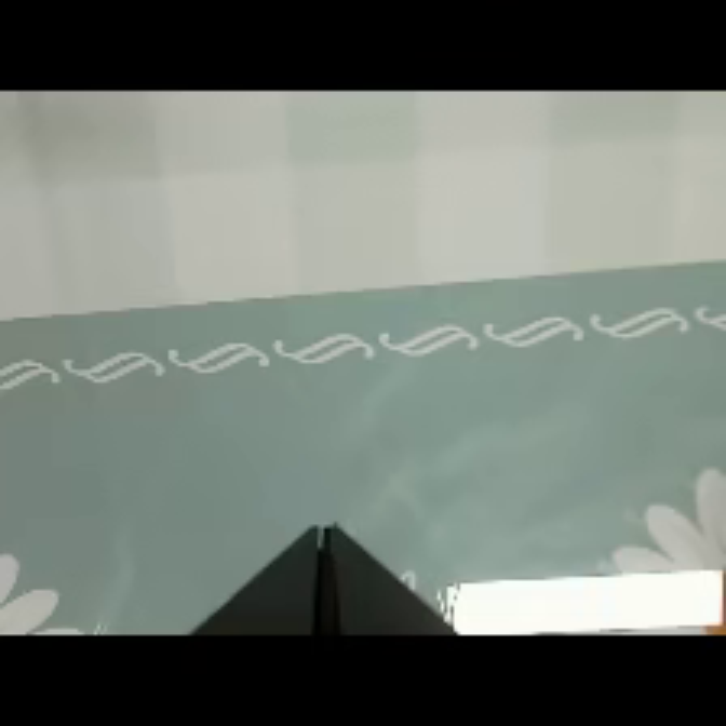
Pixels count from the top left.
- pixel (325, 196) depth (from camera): 25.2 centimeters.
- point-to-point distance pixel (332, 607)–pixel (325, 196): 14.2 centimeters.
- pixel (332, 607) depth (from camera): 17.3 centimeters.
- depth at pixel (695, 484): 29.6 centimeters.
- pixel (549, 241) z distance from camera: 25.9 centimeters.
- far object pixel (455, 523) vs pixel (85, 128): Pixel (455, 523).
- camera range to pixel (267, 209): 25.3 centimeters.
